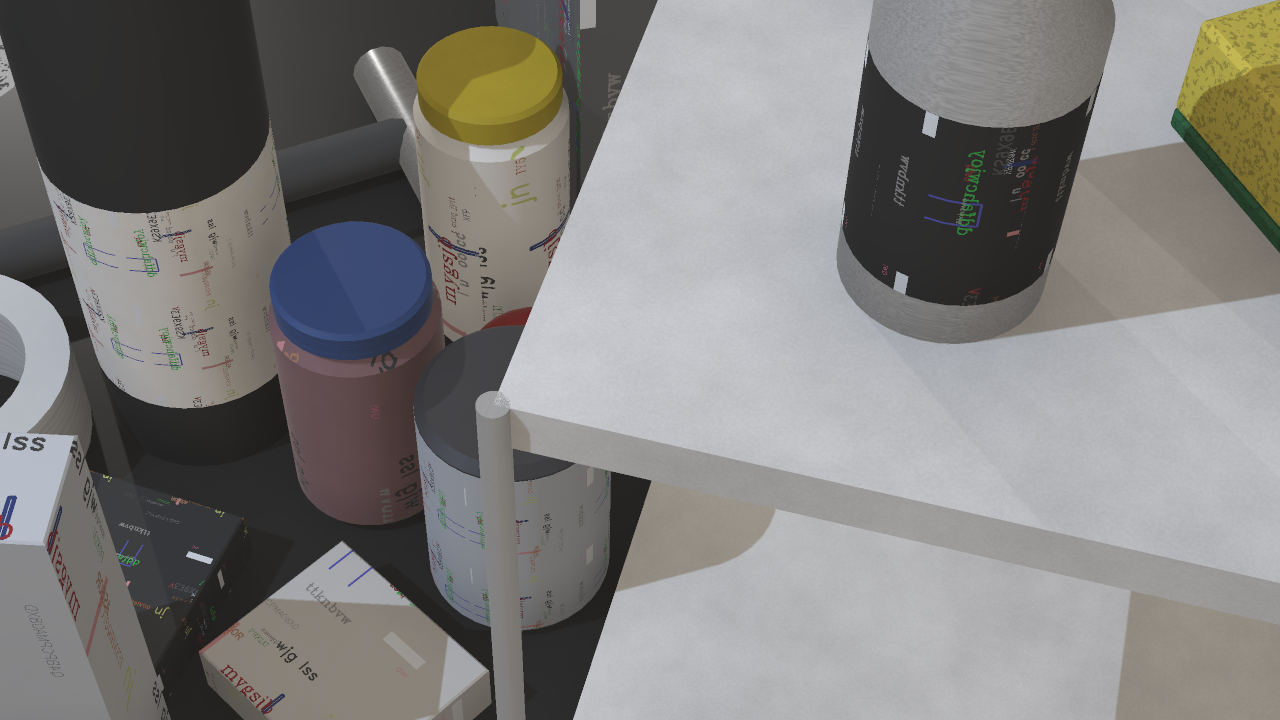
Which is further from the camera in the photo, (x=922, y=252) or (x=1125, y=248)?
(x=1125, y=248)

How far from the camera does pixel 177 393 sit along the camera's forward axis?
79.3cm

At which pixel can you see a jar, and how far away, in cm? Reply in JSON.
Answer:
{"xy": [355, 365], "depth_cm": 73.2}

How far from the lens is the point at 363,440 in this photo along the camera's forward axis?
762 millimetres

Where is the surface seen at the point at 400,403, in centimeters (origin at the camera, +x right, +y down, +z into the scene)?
(-9.3, 1.7, 75.3)

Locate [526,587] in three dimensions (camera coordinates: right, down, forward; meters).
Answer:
(-0.044, 0.088, 0.753)

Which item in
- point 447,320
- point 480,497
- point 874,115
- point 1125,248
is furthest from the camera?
point 447,320

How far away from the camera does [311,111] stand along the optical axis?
974 mm

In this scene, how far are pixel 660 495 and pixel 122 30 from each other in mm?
292

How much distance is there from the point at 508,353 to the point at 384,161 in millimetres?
230

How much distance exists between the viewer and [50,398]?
0.792 meters

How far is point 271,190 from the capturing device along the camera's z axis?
0.753 m

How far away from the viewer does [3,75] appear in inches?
92.96

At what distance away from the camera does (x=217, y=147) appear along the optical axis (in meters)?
0.705

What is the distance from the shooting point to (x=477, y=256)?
819mm

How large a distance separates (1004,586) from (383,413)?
25.8 centimetres

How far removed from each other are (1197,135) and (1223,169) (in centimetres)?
1.4

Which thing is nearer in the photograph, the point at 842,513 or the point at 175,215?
the point at 842,513
